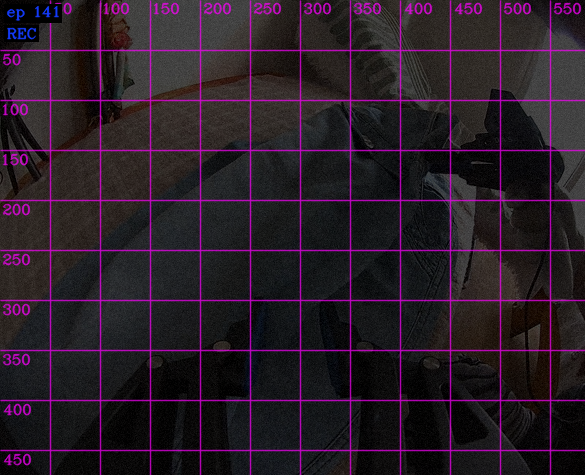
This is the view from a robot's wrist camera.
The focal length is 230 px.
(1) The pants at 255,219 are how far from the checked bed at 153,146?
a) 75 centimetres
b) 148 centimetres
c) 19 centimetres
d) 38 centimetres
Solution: c)
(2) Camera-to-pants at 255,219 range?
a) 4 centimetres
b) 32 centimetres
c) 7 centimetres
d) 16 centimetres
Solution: d)
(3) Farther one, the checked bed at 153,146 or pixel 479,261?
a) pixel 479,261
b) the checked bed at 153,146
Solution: a)
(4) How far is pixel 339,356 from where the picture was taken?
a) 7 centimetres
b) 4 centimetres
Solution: a)
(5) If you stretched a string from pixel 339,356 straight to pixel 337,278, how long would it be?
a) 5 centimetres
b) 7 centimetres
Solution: b)
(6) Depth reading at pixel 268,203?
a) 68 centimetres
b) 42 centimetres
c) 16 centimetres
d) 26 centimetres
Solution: c)
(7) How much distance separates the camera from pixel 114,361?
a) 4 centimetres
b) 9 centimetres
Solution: b)
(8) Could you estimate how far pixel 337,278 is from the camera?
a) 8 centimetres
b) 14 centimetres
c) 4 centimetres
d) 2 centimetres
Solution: b)
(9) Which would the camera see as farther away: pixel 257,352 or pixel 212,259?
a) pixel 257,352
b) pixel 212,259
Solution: b)
